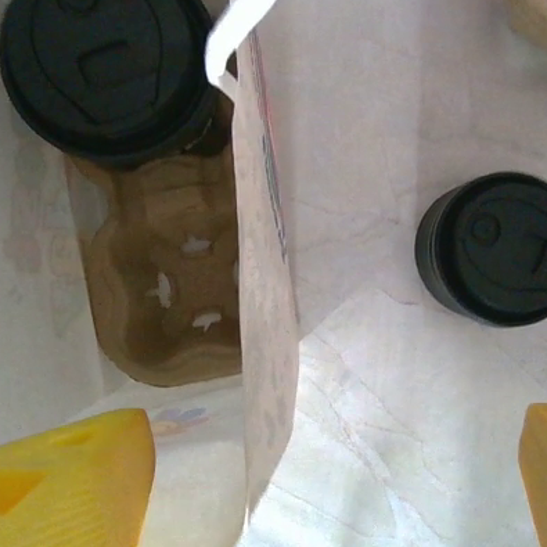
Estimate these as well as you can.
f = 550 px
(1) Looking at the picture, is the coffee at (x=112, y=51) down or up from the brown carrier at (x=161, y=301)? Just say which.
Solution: up
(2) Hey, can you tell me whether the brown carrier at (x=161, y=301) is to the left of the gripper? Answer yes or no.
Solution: yes
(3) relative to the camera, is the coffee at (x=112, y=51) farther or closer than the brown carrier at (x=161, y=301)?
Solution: closer
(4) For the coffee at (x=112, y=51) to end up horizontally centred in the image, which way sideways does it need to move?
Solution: right
